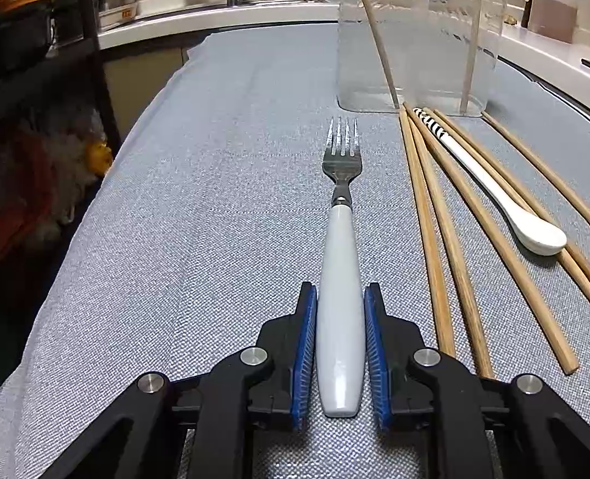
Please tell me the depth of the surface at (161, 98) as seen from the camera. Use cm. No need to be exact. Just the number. 34
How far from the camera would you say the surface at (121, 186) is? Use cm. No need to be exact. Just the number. 20
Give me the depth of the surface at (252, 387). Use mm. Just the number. 76
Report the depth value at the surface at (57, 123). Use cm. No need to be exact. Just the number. 67
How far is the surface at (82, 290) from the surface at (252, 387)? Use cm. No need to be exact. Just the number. 11
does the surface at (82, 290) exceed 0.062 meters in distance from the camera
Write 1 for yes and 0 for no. 1
